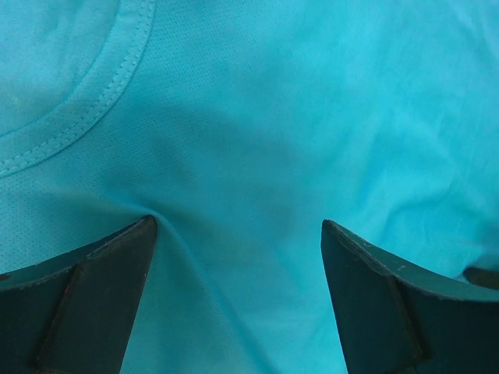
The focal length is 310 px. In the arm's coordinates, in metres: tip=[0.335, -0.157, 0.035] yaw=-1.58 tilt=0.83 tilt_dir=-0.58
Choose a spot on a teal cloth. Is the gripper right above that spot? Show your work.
Teal cloth: pixel (242, 121)
Going straight down, the gripper lands at: (221, 215)
Offset right in the image ≈ 0.012 m
Offset up in the image ≈ 0.049 m
Image right, in the arm's axes = (cos(yaw), sin(yaw)) = (cos(-1.58), sin(-1.58)) = (-0.009, -1.000)
Image up, in the arm's axes = (-sin(yaw), cos(yaw)) = (1.000, -0.009)
Move = offset right · image right + offset up · image up = 0.012 · (-0.009, -1.000) + 0.049 · (1.000, -0.009) = (0.049, -0.012) m
New position = tip + move = (0.335, -0.157) + (0.049, -0.012) = (0.384, -0.169) m
Length of the move = √(0.049² + (-0.012)²) = 0.050 m
Lined up (within 0.02 m)? 0.050 ≥ 0.02, so no
